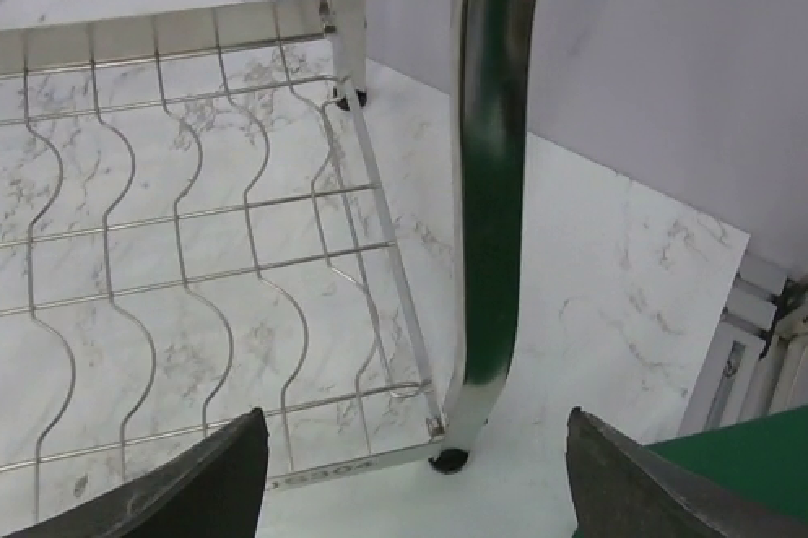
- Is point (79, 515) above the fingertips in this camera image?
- No.
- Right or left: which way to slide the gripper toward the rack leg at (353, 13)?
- Left.
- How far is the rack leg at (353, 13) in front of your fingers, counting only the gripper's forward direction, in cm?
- Roughly 31.1 cm.
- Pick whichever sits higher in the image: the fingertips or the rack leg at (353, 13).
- The rack leg at (353, 13).
